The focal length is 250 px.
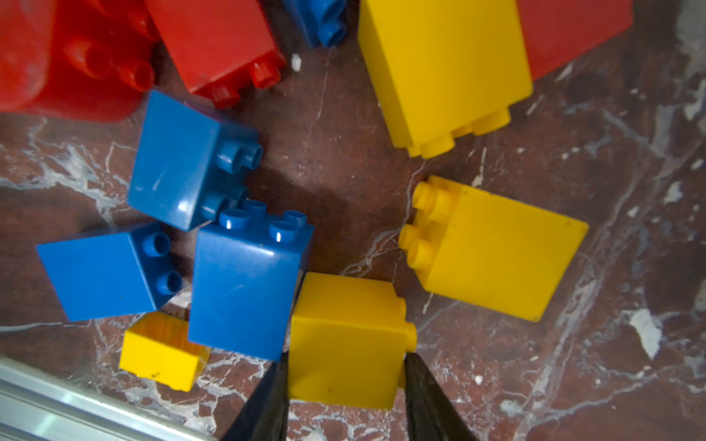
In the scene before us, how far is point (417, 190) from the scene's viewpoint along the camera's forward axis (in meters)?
0.088

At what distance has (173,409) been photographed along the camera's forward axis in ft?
0.436

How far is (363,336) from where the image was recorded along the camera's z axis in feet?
0.267

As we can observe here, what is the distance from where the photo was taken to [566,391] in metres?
0.124

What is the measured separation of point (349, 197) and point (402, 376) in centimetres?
6.4

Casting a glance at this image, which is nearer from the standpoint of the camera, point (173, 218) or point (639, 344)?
point (173, 218)

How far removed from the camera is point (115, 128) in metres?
0.098

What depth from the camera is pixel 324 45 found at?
8.9 centimetres

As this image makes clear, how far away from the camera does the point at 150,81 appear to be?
0.291 ft

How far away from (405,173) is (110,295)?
0.413 ft

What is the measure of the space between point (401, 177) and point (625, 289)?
0.364 ft

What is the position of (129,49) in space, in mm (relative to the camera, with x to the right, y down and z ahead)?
(-69, -52, 81)

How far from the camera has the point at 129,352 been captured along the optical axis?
10.6 cm

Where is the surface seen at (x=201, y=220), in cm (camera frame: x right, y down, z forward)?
(-4.5, 0.0, 7.8)

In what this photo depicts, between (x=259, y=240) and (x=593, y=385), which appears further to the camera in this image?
(x=593, y=385)

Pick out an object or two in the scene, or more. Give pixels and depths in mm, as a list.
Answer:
- yellow brick (346, 328): 81 mm

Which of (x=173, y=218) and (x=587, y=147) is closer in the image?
(x=173, y=218)
